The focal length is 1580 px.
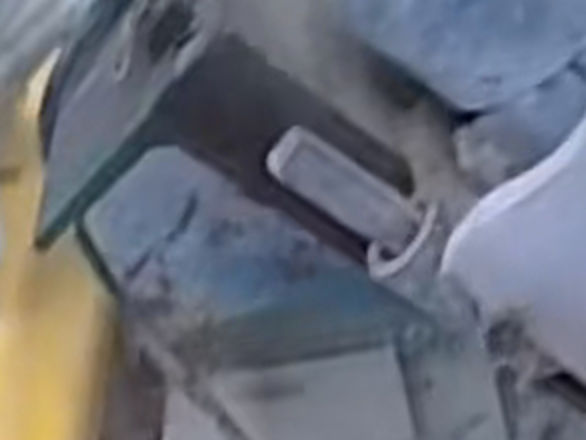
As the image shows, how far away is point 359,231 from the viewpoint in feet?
1.977

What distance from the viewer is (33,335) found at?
87.1 cm

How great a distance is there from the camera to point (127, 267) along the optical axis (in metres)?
0.883

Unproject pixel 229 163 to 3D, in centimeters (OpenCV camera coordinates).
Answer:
(-2.6, -2.3, 63.8)

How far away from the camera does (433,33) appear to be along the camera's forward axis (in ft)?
1.993

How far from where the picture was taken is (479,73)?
0.614m

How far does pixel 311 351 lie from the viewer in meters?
0.924

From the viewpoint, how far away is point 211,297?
89.3cm

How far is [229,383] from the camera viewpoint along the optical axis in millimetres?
907

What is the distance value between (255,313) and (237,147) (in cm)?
27.8

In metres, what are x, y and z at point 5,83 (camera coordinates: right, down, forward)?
(-0.170, -0.081, 0.942)

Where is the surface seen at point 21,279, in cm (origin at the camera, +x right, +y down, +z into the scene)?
(-15.7, 3.4, 92.6)

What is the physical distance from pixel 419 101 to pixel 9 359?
0.979ft

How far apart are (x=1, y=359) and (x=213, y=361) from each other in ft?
0.427

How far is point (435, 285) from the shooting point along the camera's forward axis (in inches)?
23.95
